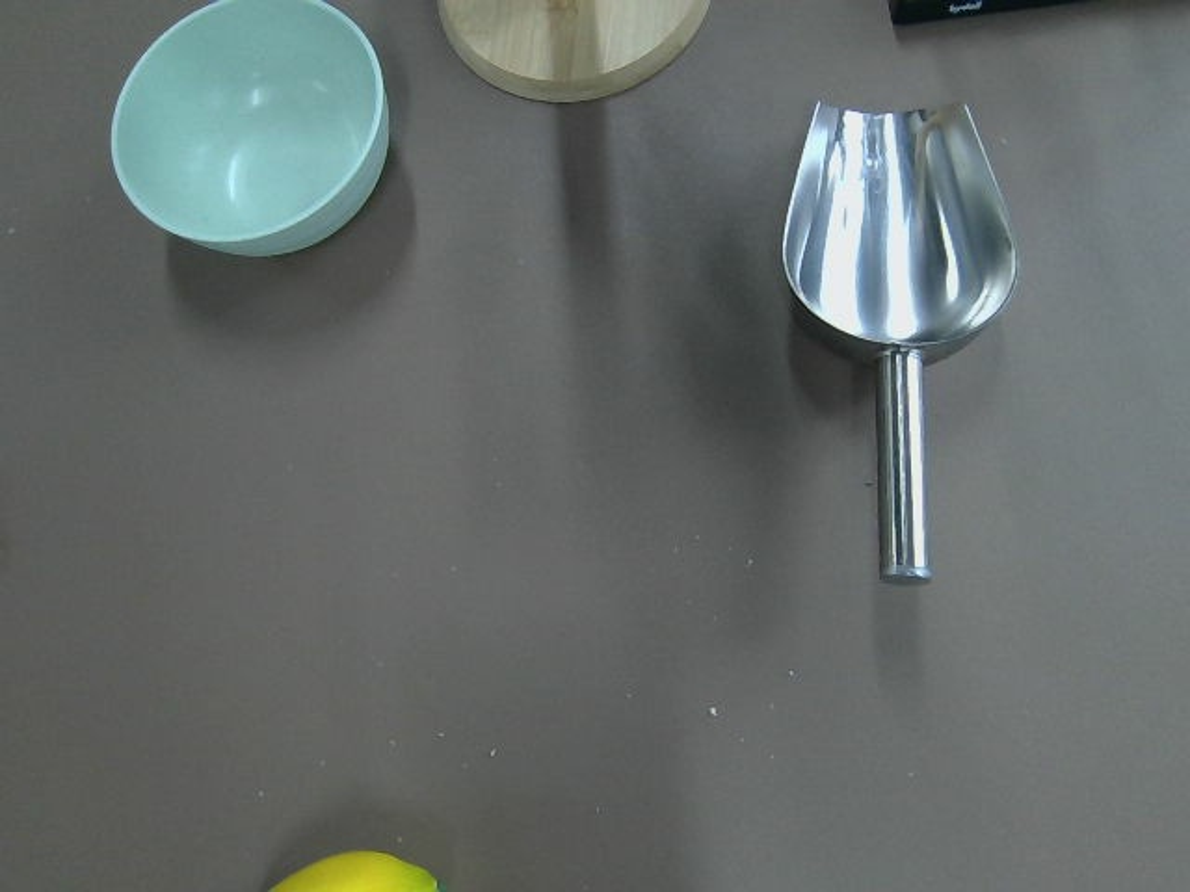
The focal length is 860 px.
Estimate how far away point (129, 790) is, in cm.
38.9
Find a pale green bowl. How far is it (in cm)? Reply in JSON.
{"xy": [250, 125], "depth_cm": 45.6}
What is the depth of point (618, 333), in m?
0.414
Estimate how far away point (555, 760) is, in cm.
37.0
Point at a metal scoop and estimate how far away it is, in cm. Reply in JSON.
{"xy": [899, 240], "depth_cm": 38.4}
